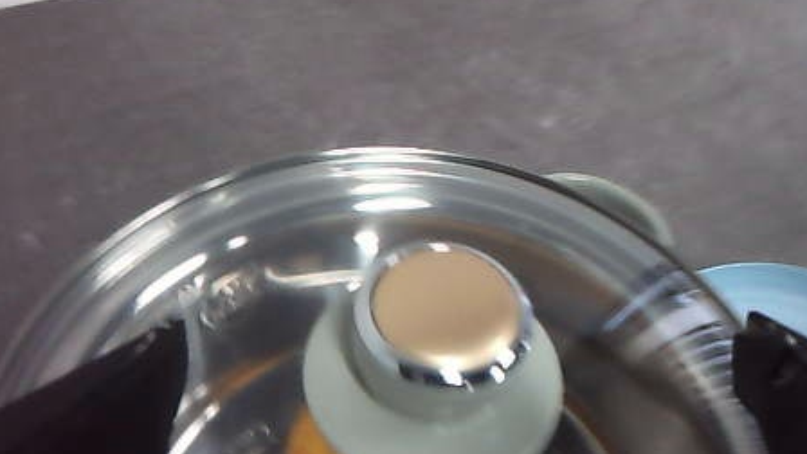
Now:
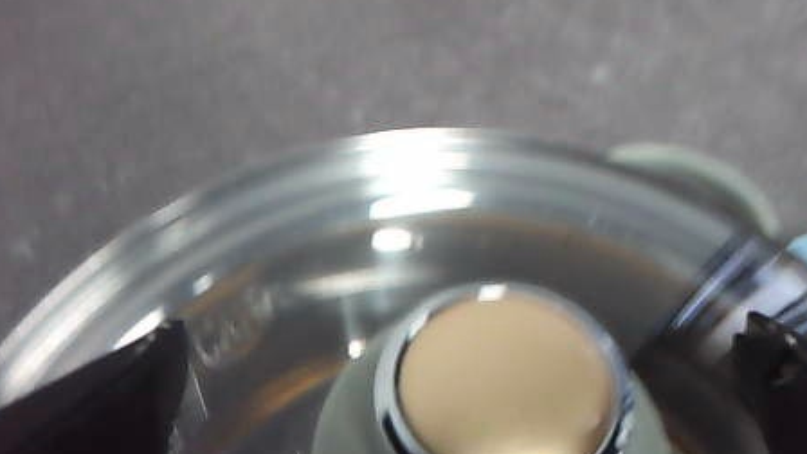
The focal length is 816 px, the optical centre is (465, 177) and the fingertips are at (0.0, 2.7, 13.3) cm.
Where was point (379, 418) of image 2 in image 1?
[359, 330]
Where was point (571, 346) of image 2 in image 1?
[495, 285]
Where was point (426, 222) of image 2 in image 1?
[389, 220]
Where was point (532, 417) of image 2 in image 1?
[466, 327]
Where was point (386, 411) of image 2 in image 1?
[364, 322]
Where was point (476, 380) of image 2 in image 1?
[428, 304]
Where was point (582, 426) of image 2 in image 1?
[499, 333]
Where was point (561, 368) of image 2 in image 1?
[487, 298]
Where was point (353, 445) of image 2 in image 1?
[335, 364]
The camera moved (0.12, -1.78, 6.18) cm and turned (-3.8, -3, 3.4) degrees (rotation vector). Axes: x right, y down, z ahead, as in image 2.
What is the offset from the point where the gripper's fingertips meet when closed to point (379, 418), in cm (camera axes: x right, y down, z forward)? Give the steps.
Match in image 1: (359, 330)
Lens distortion: small
Corrected for the turn = (359, 330) rotated by (3.8, 3, -3.4) degrees = (411, 279)
Disparity in y = 279 - 418 = -139 px
Pixels from centre = 279 - 177 = 102 px
Depth = (focal length * move down - pixels from centre * move ahead) / disparity = (816 * (-1.78) - 102 * 6.18) / (-139) = (-1452.48 - 630.36) / (-139) = -2082.84 / (-139) = 15.0 cm
Right of the camera = (x - centre x) * depth / focal length = (379 - 465) * 15.0 / 816 = -1.6 cm
Down from the camera = (y - centre y) * depth / focal length = (418 - 177) * 15.0 / 816 = 4.4 cm
From the fingertips = (right, down, depth) - fingertips = (-1.6, 4.4, 15.0) - (0.0, 2.7, 13.3) = (-1.6, 1.7, 1.7) cm
Between the fingers? no
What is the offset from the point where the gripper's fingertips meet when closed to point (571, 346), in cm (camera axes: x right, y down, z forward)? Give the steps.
Match in image 1: (495, 285)
Lens distortion: small
Corrected for the turn = (495, 285) rotated by (3.8, 3, -3.4) degrees = (542, 227)
Disparity in y = 227 - 346 = -119 px
Pixels from centre = 227 - 177 = 50 px
Depth = (focal length * move down - pixels from centre * move ahead) / disparity = (816 * (-1.78) - 50 * 6.18) / (-119) = (-1452.48 - 309) / (-119) = -1761.48 / (-119) = 14.8 cm
Right of the camera = (x - centre x) * depth / focal length = (571 - 465) * 14.8 / 816 = 1.9 cm
Down from the camera = (y - centre y) * depth / focal length = (346 - 177) * 14.8 / 816 = 3.1 cm
From the fingertips = (right, down, depth) - fingertips = (1.9, 3.1, 14.8) - (0.0, 2.7, 13.3) = (1.9, 0.4, 1.5) cm
Between the fingers? maybe
